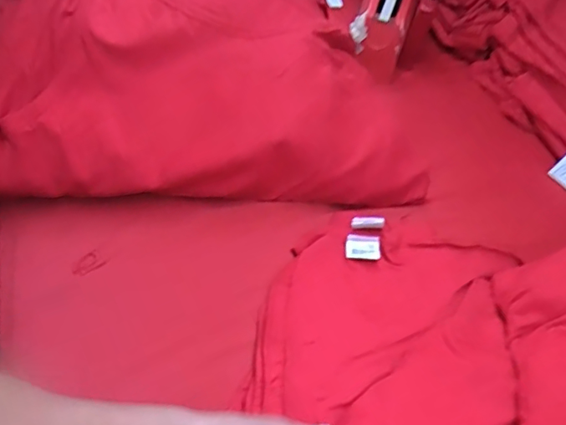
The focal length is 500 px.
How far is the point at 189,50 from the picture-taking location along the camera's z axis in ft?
1.772

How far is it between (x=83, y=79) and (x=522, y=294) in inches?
18.55

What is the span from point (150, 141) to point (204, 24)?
149 mm

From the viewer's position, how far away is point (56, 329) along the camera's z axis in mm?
449

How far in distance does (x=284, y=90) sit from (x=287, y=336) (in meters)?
0.259

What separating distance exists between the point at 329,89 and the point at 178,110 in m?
0.169

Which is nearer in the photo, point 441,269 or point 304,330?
point 304,330

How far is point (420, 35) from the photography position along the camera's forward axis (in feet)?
2.413

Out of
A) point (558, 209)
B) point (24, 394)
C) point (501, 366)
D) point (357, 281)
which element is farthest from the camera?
point (558, 209)

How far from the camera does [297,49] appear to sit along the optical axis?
0.564 metres

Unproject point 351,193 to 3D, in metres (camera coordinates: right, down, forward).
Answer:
(0.074, -0.021, 0.572)

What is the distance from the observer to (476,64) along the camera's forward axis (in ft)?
2.603

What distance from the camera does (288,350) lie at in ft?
1.496

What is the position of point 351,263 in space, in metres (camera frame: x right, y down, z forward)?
(0.069, 0.053, 0.526)

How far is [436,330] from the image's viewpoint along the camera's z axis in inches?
18.57

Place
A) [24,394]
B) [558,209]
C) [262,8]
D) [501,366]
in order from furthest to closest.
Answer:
[558,209]
[262,8]
[501,366]
[24,394]

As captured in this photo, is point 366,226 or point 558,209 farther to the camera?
point 558,209

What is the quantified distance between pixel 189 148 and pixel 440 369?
12.31 inches

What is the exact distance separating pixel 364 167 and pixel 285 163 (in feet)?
0.287

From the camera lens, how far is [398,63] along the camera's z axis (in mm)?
753

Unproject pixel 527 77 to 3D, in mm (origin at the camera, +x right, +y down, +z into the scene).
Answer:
(323, -180, 718)

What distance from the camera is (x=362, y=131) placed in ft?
1.873

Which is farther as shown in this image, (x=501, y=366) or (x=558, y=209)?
(x=558, y=209)
